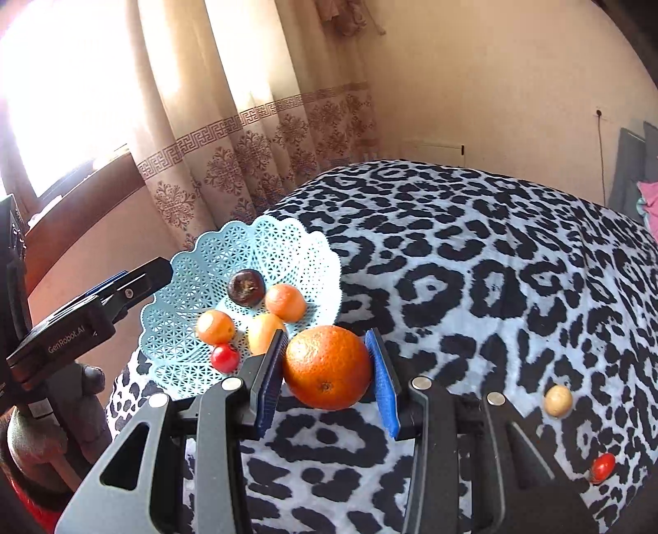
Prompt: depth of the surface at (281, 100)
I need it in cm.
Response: Approx. 81.4 cm

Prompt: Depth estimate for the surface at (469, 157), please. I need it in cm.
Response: Approx. 126.9 cm

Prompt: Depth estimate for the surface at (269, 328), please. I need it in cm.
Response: Approx. 21.1 cm

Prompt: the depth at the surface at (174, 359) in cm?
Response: Approx. 21.1 cm

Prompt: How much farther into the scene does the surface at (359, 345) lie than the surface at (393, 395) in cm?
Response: Approx. 2.9 cm

